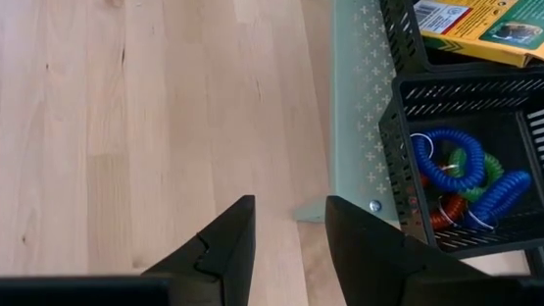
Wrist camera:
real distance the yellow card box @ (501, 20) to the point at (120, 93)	14.8 in
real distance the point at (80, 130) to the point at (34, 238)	5.0 in
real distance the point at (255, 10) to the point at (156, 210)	11.4 in
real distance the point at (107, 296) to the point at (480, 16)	11.3 in
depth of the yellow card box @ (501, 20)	8.8 in
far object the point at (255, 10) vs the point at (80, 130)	the point at (255, 10)
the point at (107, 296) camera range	1.3 in
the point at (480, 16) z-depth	9.2 in
